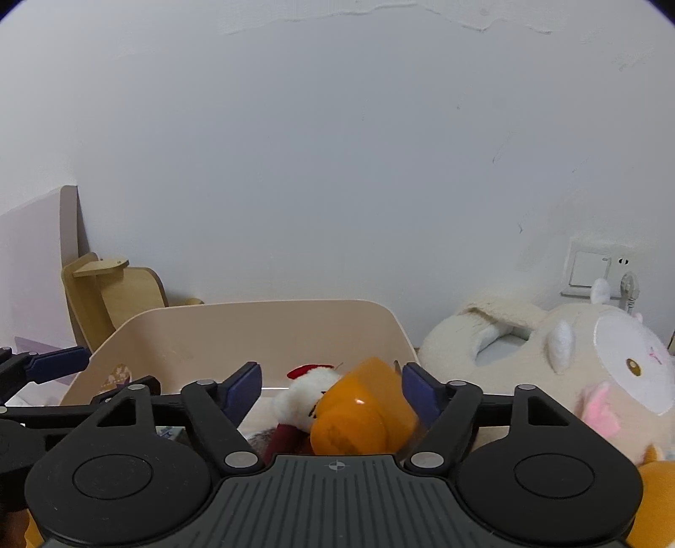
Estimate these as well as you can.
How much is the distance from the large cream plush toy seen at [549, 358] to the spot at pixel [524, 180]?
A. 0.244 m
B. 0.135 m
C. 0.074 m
A. 0.244 m
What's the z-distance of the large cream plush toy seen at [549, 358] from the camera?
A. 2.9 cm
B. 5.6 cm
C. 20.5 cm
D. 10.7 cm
C. 20.5 cm
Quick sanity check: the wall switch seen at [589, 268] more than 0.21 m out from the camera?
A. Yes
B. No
A. Yes
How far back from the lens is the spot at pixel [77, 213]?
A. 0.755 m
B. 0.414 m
B. 0.414 m
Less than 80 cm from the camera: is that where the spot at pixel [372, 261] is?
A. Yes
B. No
A. Yes
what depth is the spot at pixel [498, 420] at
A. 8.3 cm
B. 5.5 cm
A. 8.3 cm
